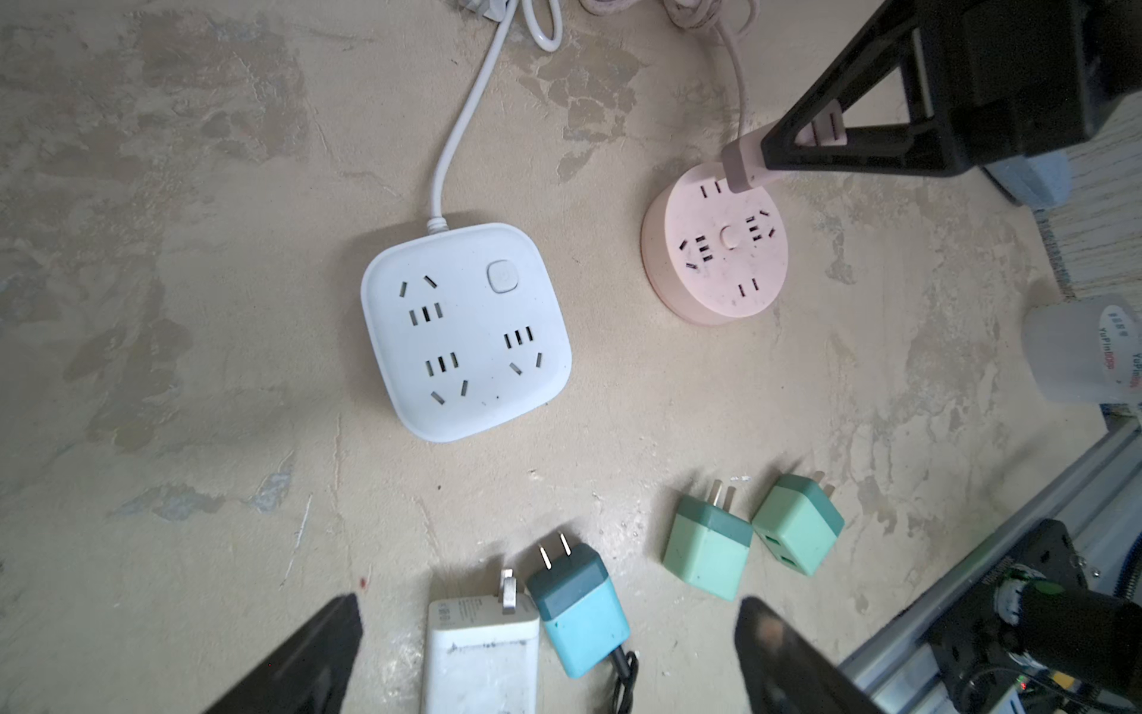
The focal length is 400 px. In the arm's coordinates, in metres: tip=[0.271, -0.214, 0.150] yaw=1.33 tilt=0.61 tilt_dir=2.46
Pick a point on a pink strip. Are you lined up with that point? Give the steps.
Pink strip: pixel (717, 259)
Where the gripper would land if lowered straight down: (474, 461)
Offset right in the picture ~ 0.155 m
Offset up in the picture ~ 0.115 m
Picture right, in the arm's axes = (cos(yaw), sin(yaw)) = (cos(1.33), sin(1.33)) = (0.238, 0.971)
Picture up, in the arm's axes = (-sin(yaw), cos(yaw)) = (-0.971, 0.238)
Move = offset right * picture right + offset up * picture up = 0.155 * (0.238, 0.971) + 0.115 * (-0.971, 0.238) = (-0.075, 0.178) m
New position = tip + move = (0.271, -0.214) + (-0.075, 0.178) = (0.196, -0.036) m
Length of the move = sqrt((-0.075)**2 + 0.178**2) = 0.193 m
Lined up (within 0.02 m)? 0.193 >= 0.02, so no
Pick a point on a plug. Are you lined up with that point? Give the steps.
Plug: pixel (744, 164)
Where the gripper would land if lowered straight down: (474, 461)
Offset right in the picture ~ 0.136 m
Offset up in the picture ~ 0.151 m
Picture right, in the arm's axes = (cos(yaw), sin(yaw)) = (cos(1.33), sin(1.33)) = (0.238, 0.971)
Picture up, in the arm's axes = (-sin(yaw), cos(yaw)) = (-0.971, 0.238)
Move = offset right * picture right + offset up * picture up = 0.136 * (0.238, 0.971) + 0.151 * (-0.971, 0.238) = (-0.114, 0.168) m
New position = tip + move = (0.271, -0.214) + (-0.114, 0.168) = (0.157, -0.046) m
Length of the move = sqrt((-0.114)**2 + 0.168**2) = 0.203 m
Lined up (within 0.02 m)? 0.203 >= 0.02, so no
